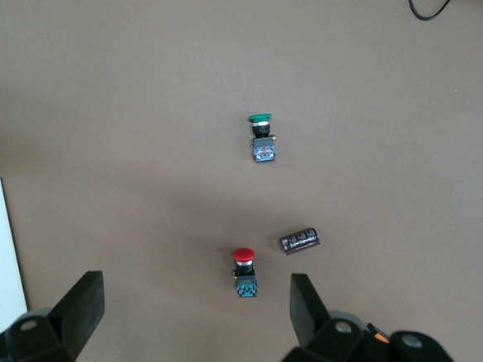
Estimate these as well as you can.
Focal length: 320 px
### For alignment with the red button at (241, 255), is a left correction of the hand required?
nope

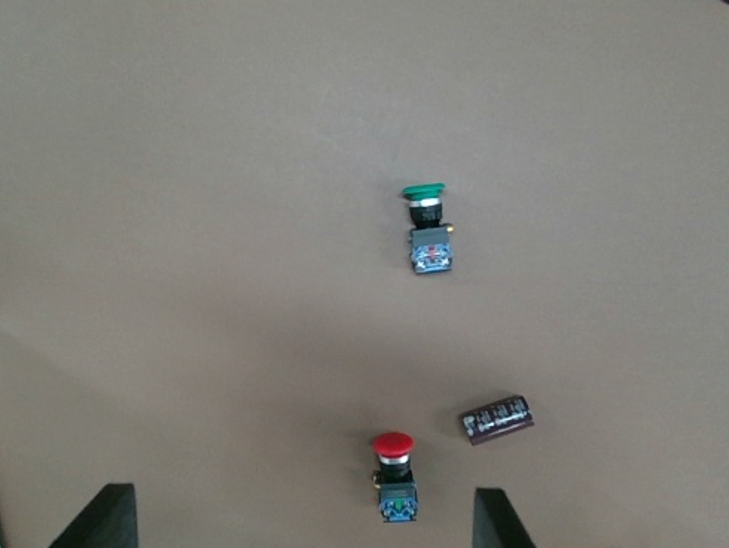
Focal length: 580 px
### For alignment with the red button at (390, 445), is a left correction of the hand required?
nope

